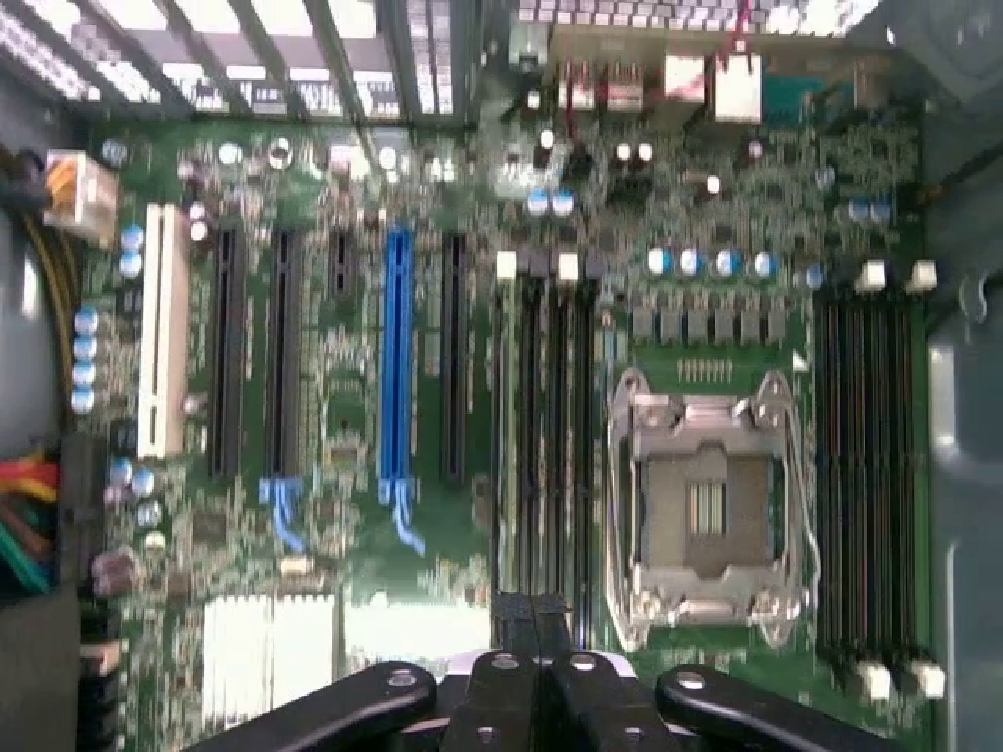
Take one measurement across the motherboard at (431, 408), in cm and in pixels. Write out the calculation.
Physical size ≈ 31.8 cm
Edge pixels: (74, 409), (923, 407)
Size in the image = √((923 − 74)² + (409 − 407)²) = 849 px
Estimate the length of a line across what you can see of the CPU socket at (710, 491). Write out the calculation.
Physical size ≈ 8.5 cm
Edge pixels: (710, 397), (710, 624)
Size in the image = 624 − 397 = 227 px
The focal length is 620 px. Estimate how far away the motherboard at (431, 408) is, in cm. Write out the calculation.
Depth = focal length × physical size / size in the image = 620 × 31.8 / 849 = 23.2 cm
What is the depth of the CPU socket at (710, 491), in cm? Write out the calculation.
Depth = focal length × physical size / size in the image = 620 × 8.5 / 227 = 23.2 cm
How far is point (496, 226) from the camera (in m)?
0.234
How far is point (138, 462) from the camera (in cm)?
21.7
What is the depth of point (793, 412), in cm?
23.4
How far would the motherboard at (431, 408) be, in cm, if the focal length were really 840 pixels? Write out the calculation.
Depth = focal length × physical size / size in the image = 840 × 31.8 / 849 = 31.5 cm
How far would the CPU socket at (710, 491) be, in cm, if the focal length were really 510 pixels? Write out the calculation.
Depth = focal length × physical size / size in the image = 510 × 8.5 / 227 = 19.1 cm
